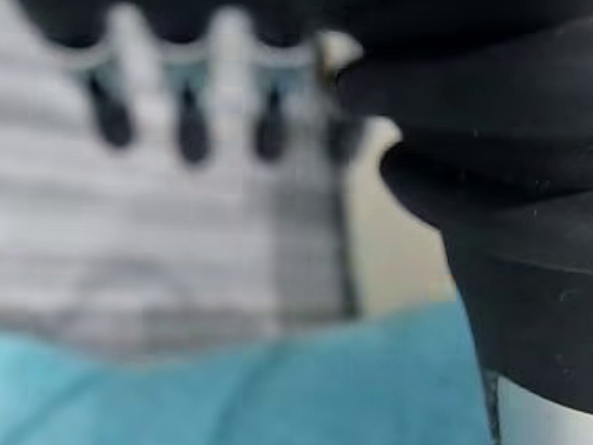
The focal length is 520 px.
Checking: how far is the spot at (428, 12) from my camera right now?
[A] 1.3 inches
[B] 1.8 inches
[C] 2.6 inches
C

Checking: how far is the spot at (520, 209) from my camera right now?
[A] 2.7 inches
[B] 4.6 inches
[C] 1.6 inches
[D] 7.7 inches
A

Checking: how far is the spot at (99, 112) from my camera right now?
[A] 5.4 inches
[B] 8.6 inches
A

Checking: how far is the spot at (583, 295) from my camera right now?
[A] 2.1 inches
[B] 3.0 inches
B

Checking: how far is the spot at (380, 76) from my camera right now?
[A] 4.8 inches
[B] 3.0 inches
B

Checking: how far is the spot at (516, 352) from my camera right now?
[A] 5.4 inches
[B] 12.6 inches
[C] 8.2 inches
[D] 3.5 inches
D

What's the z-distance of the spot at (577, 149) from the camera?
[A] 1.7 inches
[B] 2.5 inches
B

